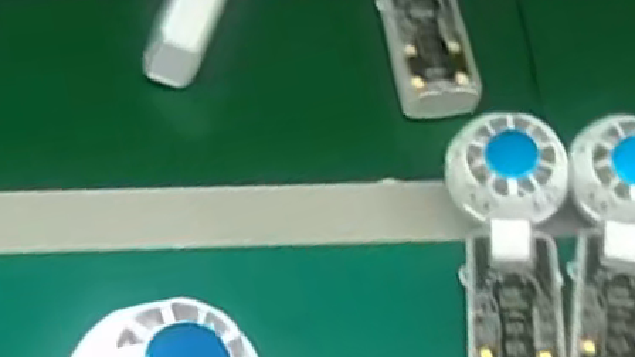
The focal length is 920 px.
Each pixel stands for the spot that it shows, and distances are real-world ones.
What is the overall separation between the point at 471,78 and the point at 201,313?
0.991 feet

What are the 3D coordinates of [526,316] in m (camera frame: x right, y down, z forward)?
(0.102, 0.067, 0.450)

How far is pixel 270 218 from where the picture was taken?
530 millimetres

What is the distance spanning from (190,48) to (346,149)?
197mm

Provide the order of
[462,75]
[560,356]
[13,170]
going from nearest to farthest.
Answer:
[560,356], [462,75], [13,170]

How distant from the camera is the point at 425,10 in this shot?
583mm

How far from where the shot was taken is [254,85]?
0.706 metres

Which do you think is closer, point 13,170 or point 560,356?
point 560,356

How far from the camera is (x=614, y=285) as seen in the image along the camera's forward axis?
46.4 centimetres

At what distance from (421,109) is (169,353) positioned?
30.9 cm

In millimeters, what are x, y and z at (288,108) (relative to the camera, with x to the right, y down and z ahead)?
(-22, -54, 710)

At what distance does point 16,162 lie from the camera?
65.5 centimetres

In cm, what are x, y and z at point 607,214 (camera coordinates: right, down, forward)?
(15.2, 1.9, 48.1)

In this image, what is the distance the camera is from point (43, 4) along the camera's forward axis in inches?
26.59

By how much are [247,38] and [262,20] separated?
0.020 meters

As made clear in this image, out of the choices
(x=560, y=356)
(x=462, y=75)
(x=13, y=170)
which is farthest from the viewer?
(x=13, y=170)

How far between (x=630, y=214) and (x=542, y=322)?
7.9 centimetres

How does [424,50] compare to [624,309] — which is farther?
[424,50]

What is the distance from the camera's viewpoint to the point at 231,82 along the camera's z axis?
70.2 centimetres

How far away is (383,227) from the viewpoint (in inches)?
20.69

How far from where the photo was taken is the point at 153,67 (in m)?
0.565

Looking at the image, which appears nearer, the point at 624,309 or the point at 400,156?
the point at 624,309

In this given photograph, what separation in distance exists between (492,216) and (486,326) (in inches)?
2.32
